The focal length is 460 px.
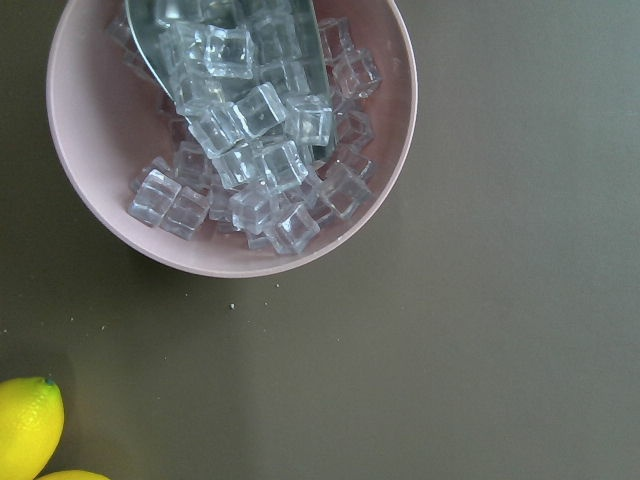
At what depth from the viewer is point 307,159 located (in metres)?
0.26

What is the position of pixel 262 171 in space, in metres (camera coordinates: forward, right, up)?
(0.259, -0.032, 0.038)

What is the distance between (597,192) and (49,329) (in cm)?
42.5

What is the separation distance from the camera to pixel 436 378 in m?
0.35

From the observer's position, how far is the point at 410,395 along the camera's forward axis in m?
0.35

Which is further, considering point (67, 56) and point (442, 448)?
point (442, 448)

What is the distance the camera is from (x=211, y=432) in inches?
13.78

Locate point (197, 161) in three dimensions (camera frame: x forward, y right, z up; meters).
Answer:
(0.287, -0.076, 0.048)

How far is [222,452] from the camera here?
0.35 m

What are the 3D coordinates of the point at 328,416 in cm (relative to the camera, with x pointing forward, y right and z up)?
(35.2, 0.6, -13.6)

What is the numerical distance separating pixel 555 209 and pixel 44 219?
38.2cm

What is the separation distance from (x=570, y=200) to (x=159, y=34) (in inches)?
11.98

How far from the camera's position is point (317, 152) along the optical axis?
264mm

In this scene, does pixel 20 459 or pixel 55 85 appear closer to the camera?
pixel 55 85

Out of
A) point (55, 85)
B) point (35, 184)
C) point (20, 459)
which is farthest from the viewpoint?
point (35, 184)

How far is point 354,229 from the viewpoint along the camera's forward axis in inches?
9.94

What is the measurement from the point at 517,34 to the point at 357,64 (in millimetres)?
141

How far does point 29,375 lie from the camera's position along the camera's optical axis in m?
0.34

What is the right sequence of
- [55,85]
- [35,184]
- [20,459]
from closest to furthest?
1. [55,85]
2. [20,459]
3. [35,184]

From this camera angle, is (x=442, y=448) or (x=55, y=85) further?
(x=442, y=448)

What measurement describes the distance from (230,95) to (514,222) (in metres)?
0.23

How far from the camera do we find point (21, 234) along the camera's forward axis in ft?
1.12

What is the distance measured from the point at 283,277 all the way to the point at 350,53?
0.16 metres
